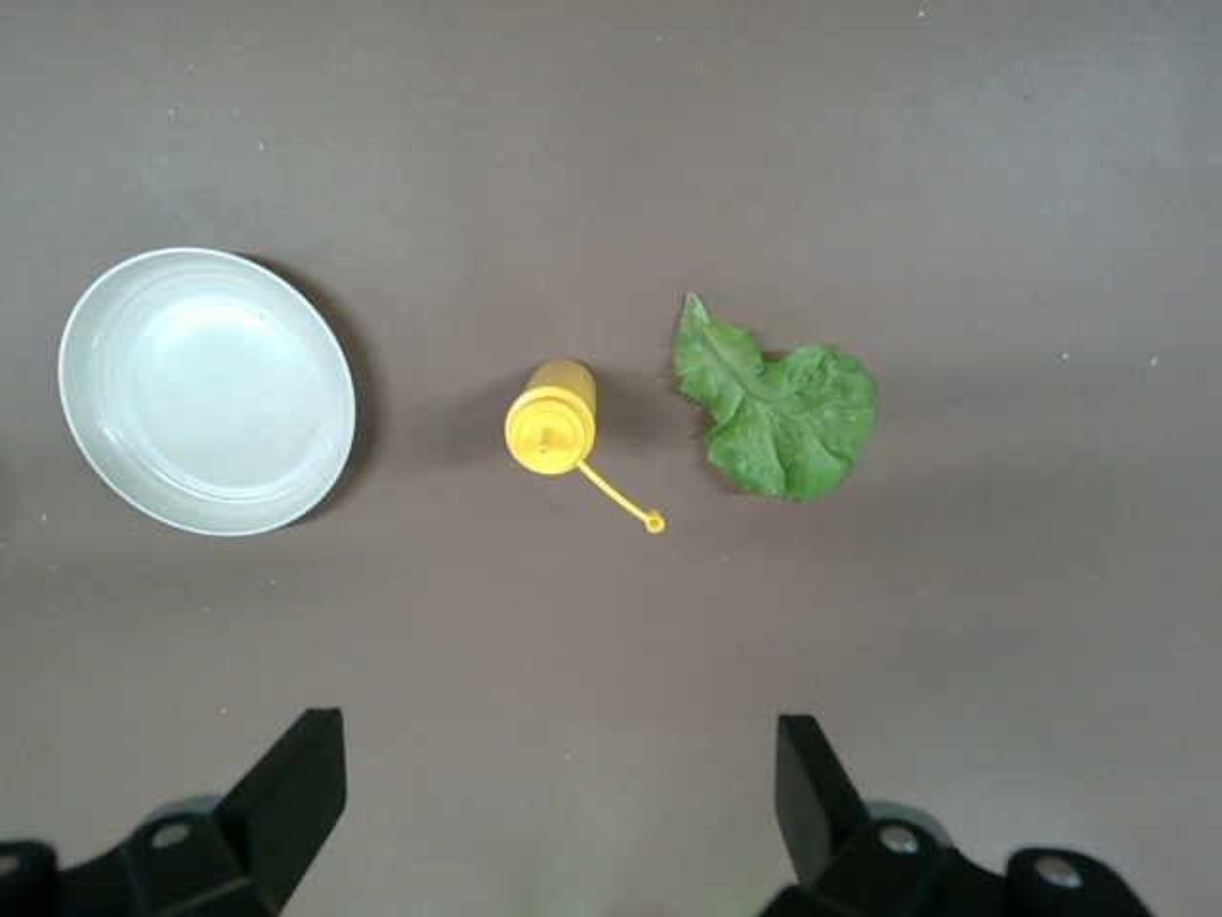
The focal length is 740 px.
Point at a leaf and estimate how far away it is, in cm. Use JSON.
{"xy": [791, 415], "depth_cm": 52.3}
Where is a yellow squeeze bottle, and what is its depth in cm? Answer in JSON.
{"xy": [548, 421], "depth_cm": 37.9}
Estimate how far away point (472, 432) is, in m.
0.532
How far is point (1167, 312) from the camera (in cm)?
51.6
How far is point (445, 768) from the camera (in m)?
0.608
